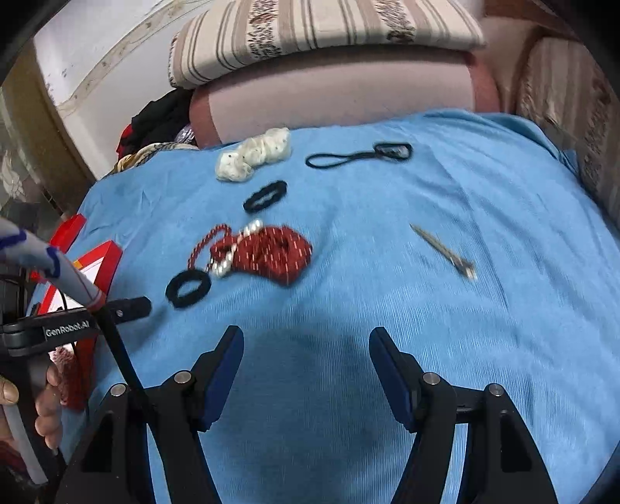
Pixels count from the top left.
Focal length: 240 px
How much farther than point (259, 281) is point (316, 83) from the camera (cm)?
18.3 centimetres
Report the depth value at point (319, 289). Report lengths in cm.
19.3 centimetres
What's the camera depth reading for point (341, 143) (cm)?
34.8 centimetres
